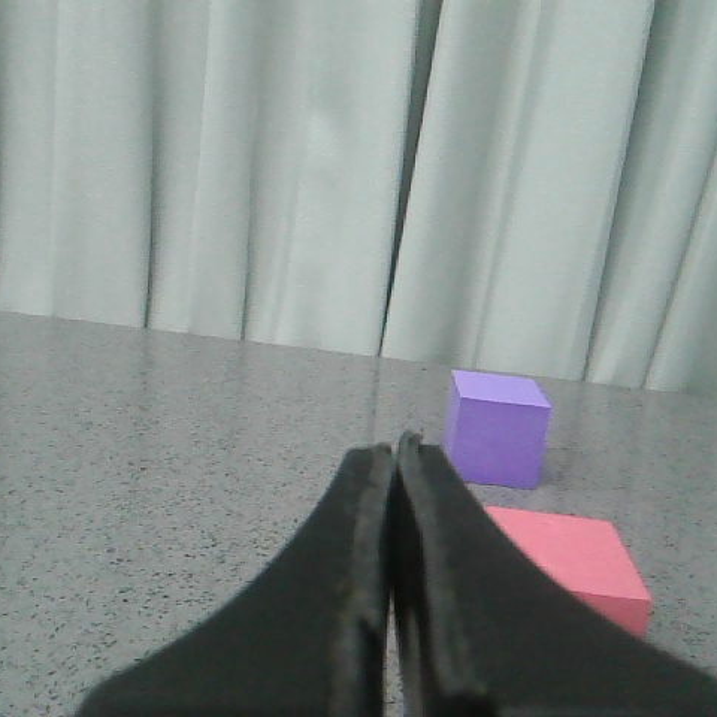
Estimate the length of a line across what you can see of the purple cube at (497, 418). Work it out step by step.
Real span ≈ 7.7 cm
Endpoints: (489, 482), (503, 376)
Apparent span = √((503 − 489)² + (482 − 376)²) = 107 px
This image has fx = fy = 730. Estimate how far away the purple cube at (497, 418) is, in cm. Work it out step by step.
Depth = focal length × real span ÷ apparent span = 730 × 7.7 ÷ 107 = 52.5 cm
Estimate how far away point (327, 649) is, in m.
0.06
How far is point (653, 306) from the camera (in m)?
0.74
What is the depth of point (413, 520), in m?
0.10
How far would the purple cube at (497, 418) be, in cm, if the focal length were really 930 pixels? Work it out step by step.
Depth = focal length × real span ÷ apparent span = 930 × 7.7 ÷ 107 = 66.9 cm
